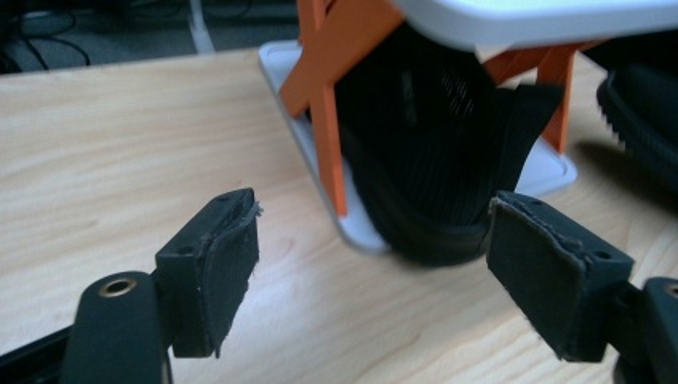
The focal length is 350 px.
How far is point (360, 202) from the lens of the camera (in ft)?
0.902

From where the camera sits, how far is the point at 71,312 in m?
0.198

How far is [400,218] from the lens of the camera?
0.801 feet
